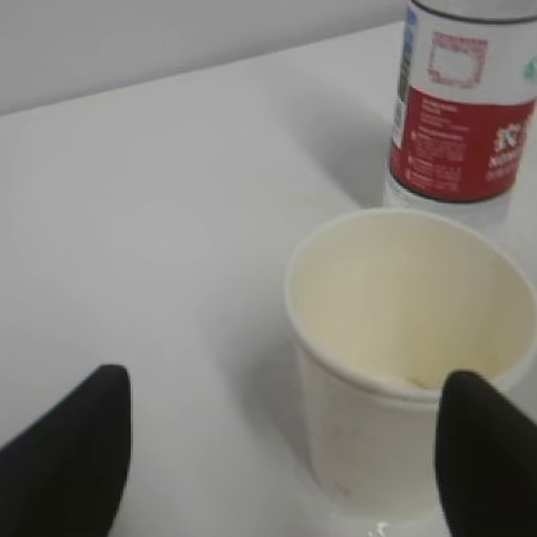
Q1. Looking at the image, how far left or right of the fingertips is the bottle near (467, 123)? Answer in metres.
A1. For the bottle near (467, 123): 0.077 m right.

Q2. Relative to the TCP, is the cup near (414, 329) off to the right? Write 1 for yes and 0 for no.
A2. 1

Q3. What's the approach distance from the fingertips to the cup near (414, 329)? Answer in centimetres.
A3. 10.0 cm ahead.

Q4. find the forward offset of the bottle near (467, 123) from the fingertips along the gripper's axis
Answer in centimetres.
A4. That'd be 16.8 cm.

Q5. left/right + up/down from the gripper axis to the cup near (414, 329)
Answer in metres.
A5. Move the gripper 0.046 m right and 0.043 m down.

